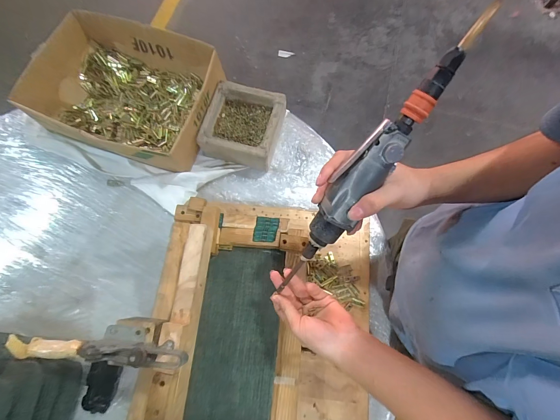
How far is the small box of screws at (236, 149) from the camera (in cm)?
67.0
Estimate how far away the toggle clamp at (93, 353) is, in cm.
42.0
